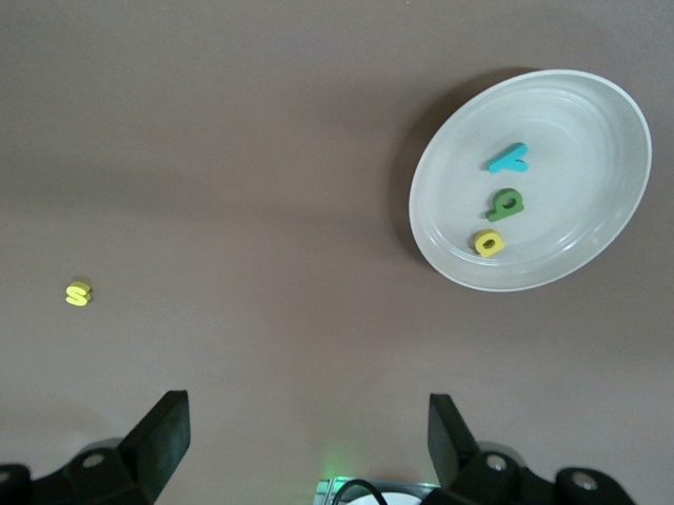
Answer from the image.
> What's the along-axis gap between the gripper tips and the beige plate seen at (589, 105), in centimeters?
16.7 cm
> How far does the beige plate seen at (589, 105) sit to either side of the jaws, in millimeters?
206 mm to the right
